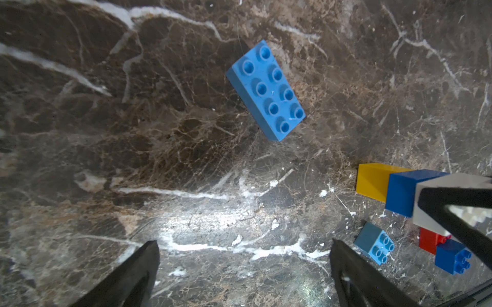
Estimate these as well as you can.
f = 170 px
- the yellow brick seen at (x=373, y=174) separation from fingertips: 163 mm.
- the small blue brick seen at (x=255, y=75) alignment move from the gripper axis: 8 mm right; 80 mm up.
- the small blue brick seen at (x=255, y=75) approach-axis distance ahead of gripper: 71 mm.
